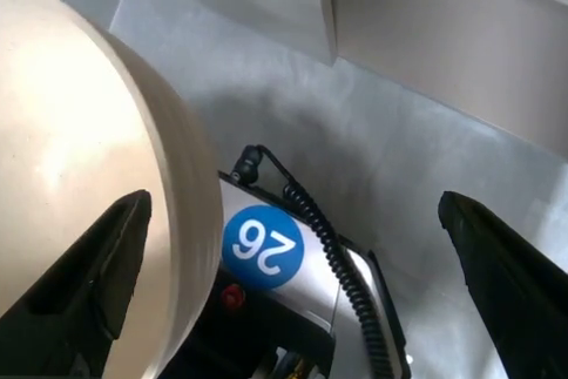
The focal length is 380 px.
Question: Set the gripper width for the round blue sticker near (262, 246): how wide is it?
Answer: Best guess: 9.7 centimeters.

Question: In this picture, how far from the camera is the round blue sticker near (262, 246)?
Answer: 45.0 centimeters, roughly.

